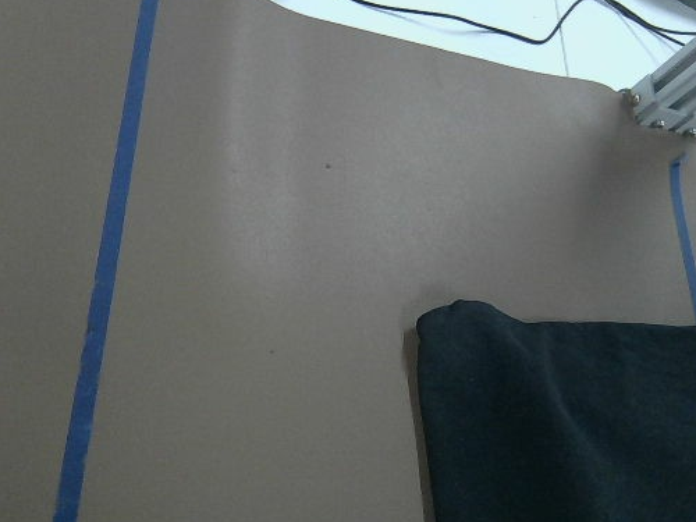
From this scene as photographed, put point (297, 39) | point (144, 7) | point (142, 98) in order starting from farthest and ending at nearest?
point (297, 39) > point (144, 7) > point (142, 98)

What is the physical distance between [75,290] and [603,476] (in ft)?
1.011

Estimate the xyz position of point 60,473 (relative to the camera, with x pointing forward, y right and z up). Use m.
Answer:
(0.293, -0.132, -0.098)

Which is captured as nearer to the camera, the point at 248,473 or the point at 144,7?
the point at 248,473

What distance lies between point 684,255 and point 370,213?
9.56 inches

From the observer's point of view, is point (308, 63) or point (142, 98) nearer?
point (142, 98)

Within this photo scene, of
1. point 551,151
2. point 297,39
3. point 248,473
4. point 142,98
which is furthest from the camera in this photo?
point 551,151

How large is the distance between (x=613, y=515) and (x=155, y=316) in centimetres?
27.6

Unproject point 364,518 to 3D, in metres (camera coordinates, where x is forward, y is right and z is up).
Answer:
(0.331, 0.008, -0.133)

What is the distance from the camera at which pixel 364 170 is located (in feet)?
1.357

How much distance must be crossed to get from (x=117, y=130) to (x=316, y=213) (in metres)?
0.123

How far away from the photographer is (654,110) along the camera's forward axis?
49.5 cm

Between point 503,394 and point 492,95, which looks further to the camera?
point 492,95

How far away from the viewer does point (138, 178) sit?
0.361 metres

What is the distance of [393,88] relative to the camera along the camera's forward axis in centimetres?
44.7

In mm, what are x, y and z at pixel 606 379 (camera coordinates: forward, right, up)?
(406, 161, -74)

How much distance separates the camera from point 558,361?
399 mm

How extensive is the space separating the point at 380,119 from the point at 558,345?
7.30 inches

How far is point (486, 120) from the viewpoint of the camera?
18.24 inches

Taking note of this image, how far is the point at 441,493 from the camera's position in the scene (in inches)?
13.65

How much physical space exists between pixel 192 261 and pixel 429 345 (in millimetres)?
142

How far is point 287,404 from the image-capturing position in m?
0.340

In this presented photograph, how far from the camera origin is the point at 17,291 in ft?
1.041
